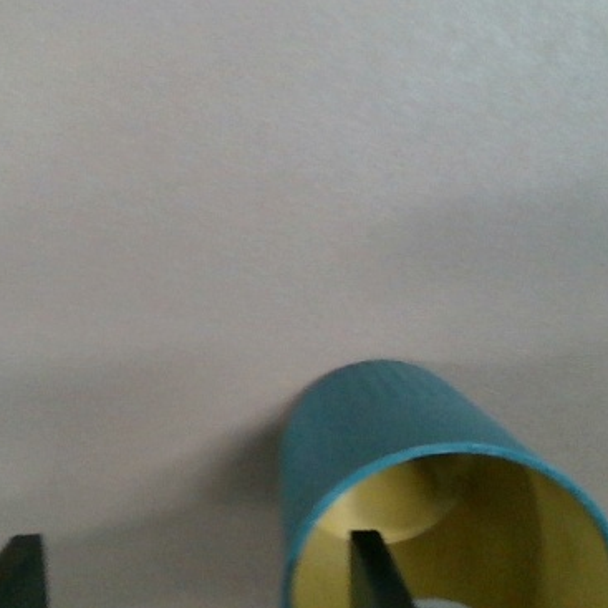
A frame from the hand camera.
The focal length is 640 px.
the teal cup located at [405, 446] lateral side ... Right
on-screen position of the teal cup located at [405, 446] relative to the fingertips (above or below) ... Above
